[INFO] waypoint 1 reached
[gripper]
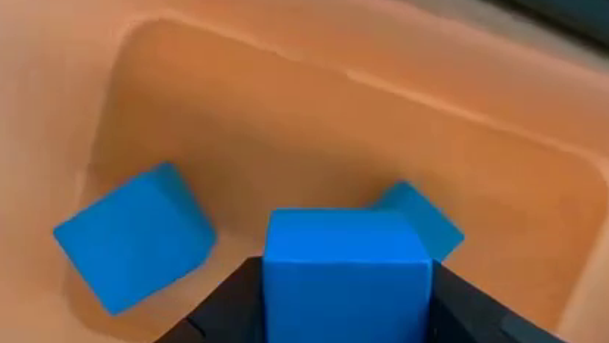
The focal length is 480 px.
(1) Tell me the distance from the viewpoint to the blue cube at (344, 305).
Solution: Around 8.3 centimeters.
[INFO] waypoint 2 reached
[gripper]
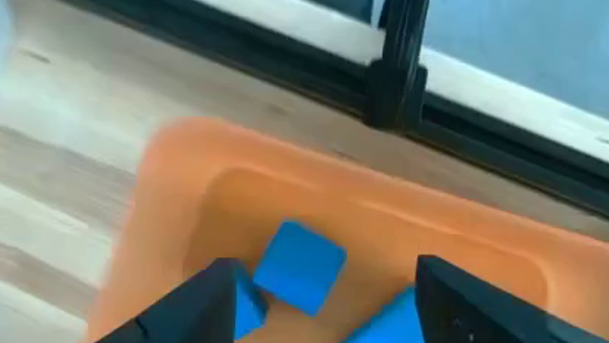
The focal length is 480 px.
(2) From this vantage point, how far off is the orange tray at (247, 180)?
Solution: Around 23.3 centimeters.
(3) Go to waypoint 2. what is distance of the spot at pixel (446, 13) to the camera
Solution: Around 108.5 centimeters.
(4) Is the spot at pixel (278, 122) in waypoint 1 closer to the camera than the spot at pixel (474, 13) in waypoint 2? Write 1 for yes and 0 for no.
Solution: 1
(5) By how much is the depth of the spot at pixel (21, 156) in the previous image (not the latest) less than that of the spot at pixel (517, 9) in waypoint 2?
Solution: 93.0 centimeters.
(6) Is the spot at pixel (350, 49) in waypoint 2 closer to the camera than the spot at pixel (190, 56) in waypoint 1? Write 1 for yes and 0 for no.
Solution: 0
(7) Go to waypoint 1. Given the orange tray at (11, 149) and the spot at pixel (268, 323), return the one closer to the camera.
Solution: The spot at pixel (268, 323).
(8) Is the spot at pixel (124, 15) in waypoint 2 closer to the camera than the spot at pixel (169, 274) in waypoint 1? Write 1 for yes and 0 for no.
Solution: 0
